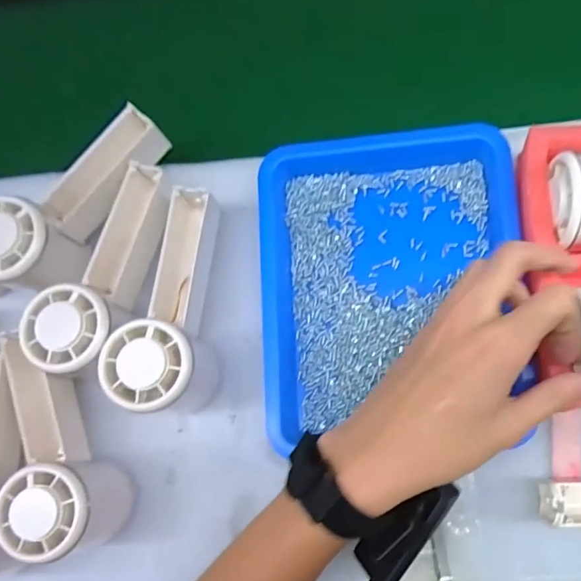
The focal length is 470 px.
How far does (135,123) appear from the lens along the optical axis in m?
0.38

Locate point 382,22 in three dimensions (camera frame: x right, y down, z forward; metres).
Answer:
(0.117, -0.311, 0.605)

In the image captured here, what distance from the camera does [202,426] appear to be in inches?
13.55

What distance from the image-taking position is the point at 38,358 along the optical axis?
32.0 centimetres

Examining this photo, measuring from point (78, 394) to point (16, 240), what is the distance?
0.11m

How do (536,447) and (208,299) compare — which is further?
(208,299)

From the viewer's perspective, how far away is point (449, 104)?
647mm

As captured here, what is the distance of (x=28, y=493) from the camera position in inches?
11.72

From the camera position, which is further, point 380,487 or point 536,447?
point 536,447

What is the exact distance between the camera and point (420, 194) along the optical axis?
0.35m

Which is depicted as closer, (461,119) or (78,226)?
(78,226)

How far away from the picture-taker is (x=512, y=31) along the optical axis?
62.2 cm

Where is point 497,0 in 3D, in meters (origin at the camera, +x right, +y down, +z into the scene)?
(0.263, -0.354, 0.612)

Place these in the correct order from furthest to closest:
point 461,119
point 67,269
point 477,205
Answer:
point 461,119, point 67,269, point 477,205

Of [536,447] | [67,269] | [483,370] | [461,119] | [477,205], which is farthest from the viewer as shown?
[461,119]

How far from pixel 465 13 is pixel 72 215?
0.53 m

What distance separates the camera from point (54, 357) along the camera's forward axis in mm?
322

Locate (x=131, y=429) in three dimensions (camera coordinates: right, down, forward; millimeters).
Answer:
(-109, 101, 347)

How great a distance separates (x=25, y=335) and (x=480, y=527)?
315 mm

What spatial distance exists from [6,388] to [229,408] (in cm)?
14.5

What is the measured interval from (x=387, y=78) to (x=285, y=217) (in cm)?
35.7

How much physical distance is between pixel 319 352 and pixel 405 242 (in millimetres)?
100

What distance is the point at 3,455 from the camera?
345 mm
